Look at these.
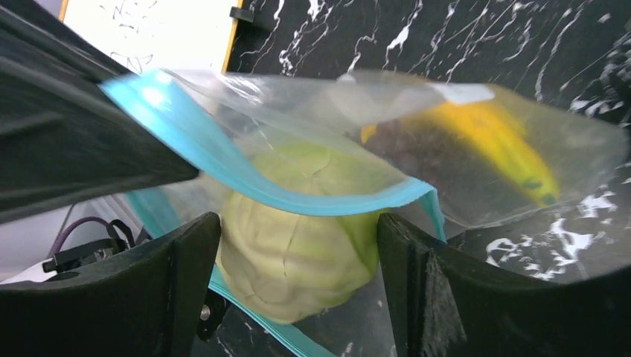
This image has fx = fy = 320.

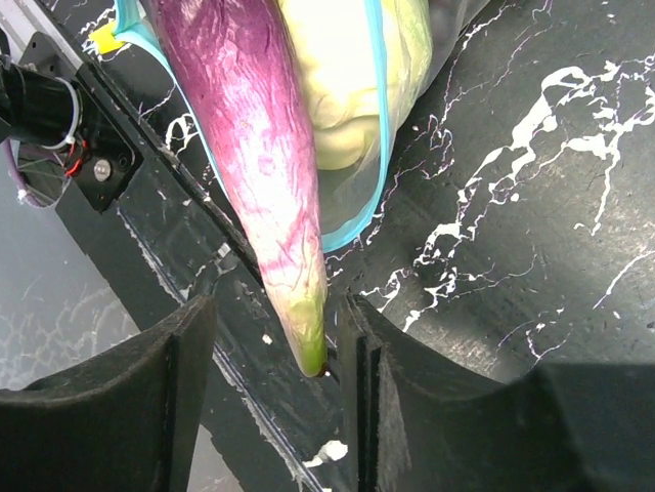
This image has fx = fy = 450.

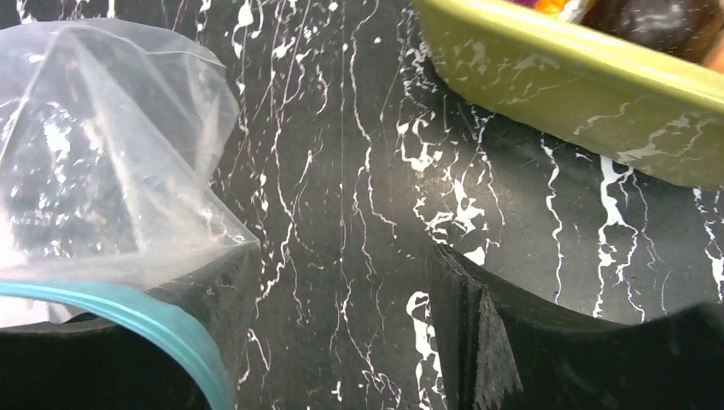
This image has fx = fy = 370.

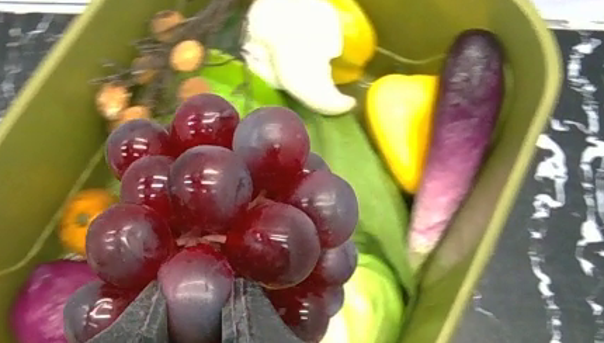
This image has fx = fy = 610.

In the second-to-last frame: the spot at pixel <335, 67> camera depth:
30.0 centimetres
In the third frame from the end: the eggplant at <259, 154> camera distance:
12.9 centimetres
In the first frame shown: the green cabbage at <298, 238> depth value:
12.9 centimetres
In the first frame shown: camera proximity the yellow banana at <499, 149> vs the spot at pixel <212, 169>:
the spot at pixel <212, 169>
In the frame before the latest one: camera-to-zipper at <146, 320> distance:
7.1 centimetres
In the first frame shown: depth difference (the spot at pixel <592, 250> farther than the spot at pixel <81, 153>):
16.5 centimetres
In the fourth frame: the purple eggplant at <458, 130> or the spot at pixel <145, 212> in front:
the spot at pixel <145, 212>
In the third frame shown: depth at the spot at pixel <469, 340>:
8.5 centimetres
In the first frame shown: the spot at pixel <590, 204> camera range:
25.5 centimetres
